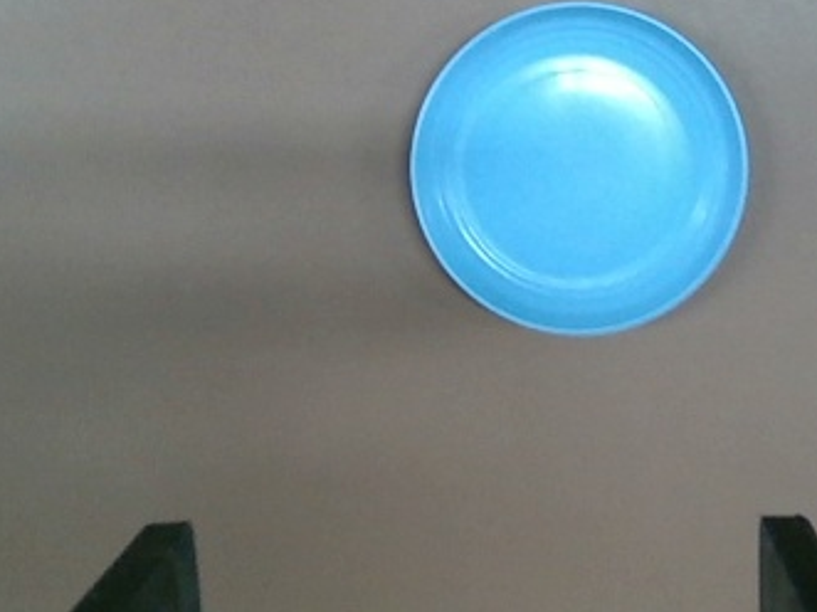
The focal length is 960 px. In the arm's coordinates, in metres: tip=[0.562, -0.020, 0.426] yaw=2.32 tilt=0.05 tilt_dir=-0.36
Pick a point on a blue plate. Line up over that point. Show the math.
Blue plate: at (578, 144)
Spot straight below the gripper: (553, 185)
Error right in the image: about 0.016 m
Error up in the image: about 0.025 m
Image right, in the arm's axes = (cos(yaw), sin(yaw)) = (cos(2.32), sin(2.32)) = (-0.681, 0.732)
Image up, in the arm's axes = (-sin(yaw), cos(yaw)) = (-0.732, -0.681)
Move = error right * image right + error up * image up = 0.016 * (-0.681, 0.732) + 0.025 * (-0.732, -0.681) = (-0.029, -0.005) m
New position = tip + move = (0.562, -0.020) + (-0.029, -0.005) = (0.533, -0.025) m
Distance to move = sqrt((-0.029)^2 + (-0.005)^2) = 0.029 m
Already lined up (within 0.02 m)? 0.029 >= 0.02, so no
